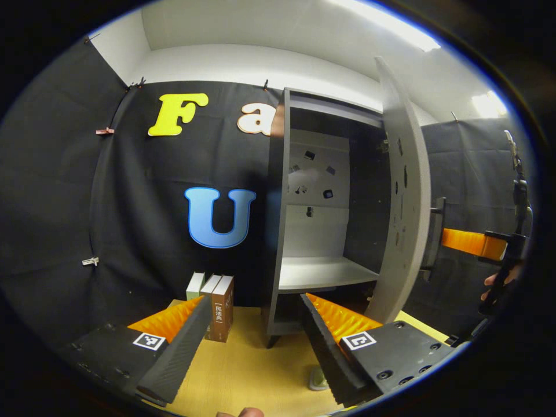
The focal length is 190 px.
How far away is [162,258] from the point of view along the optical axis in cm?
71.4

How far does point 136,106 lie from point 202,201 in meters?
0.723

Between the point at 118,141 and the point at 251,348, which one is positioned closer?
the point at 251,348

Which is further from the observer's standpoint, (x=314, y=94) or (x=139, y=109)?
(x=139, y=109)

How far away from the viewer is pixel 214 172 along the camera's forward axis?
81.9 cm

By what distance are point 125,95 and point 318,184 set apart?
3.867ft

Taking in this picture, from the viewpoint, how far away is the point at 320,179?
820mm

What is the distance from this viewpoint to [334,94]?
99.8 centimetres

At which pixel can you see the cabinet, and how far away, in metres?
(313, 231), 0.805 metres

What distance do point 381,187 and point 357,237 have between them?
0.868ft

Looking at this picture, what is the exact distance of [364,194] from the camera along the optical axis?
2.360 feet

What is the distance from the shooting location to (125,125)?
594 mm

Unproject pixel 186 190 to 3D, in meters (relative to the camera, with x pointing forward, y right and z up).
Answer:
(0.774, -0.416, 0.095)

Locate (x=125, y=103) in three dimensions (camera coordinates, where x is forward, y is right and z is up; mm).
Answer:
(569, -769, 646)

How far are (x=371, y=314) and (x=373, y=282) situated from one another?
0.451ft

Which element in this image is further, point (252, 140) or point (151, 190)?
point (252, 140)

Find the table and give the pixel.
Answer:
[243, 370]

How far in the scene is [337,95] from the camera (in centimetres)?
100.3

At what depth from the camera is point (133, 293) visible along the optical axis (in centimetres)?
63.5
